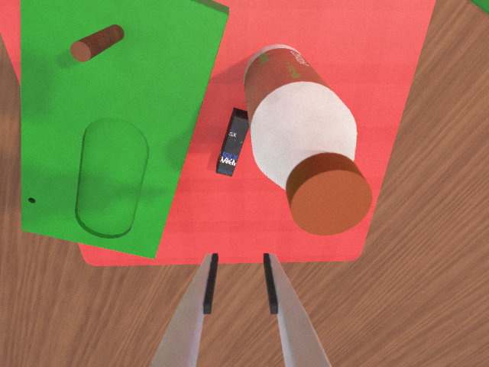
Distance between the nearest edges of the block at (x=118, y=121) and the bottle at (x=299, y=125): 2.5 centimetres
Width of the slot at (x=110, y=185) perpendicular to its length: 4.6 centimetres
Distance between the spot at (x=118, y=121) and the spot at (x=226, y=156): 8.9 centimetres
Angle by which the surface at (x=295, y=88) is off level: 90 degrees
